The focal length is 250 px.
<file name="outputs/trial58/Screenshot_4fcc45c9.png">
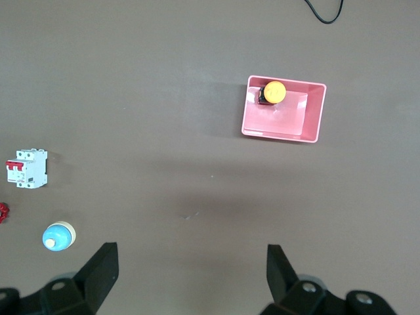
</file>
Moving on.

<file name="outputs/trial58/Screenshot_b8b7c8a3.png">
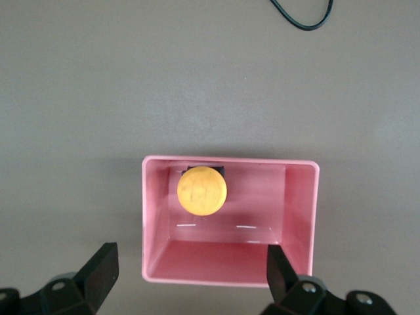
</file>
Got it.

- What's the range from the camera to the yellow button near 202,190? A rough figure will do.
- 20 cm.
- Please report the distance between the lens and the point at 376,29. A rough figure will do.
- 26 cm.
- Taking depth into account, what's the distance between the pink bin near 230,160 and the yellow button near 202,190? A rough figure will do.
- 3 cm.
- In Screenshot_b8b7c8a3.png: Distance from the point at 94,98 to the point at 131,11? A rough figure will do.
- 10 cm.
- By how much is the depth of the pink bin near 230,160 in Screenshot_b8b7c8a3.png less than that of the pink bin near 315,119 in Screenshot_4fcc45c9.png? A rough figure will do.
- 28 cm.
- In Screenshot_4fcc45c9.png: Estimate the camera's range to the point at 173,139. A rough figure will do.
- 55 cm.
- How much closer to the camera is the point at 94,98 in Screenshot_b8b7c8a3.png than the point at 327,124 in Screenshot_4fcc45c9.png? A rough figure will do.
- 27 cm.
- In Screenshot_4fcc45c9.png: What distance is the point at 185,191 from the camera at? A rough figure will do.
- 56 cm.
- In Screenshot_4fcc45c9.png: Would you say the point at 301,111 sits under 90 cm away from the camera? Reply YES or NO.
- YES.
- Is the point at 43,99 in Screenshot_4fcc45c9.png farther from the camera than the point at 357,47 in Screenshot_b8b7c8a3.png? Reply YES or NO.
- YES.
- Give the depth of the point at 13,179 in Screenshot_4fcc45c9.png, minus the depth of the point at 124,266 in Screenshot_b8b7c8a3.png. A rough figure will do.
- 22 cm.
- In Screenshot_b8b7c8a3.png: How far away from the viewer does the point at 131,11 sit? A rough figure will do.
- 26 cm.
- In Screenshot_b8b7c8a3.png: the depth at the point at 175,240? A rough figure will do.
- 28 cm.
